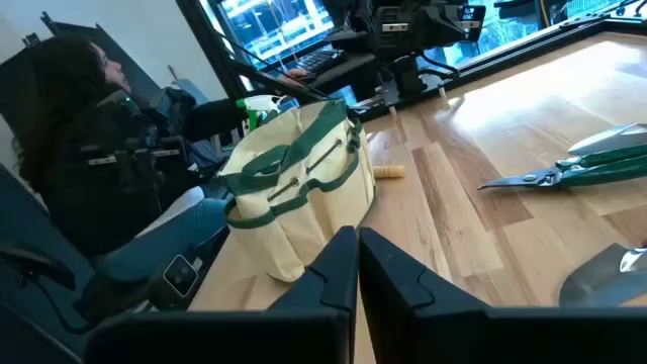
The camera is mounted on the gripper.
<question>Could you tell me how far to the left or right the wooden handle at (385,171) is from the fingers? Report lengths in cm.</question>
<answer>right 7.0 centimetres</answer>
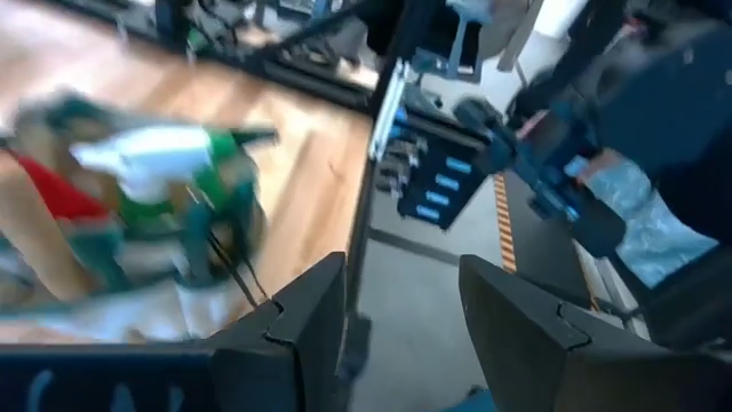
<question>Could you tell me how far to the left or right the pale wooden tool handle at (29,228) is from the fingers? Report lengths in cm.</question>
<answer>left 17.8 centimetres</answer>
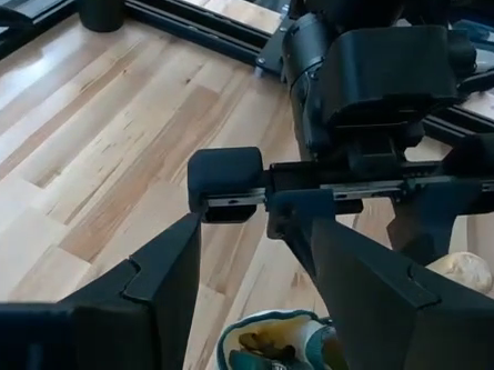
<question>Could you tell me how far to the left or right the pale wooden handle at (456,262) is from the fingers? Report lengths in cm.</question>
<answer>right 9.8 centimetres</answer>
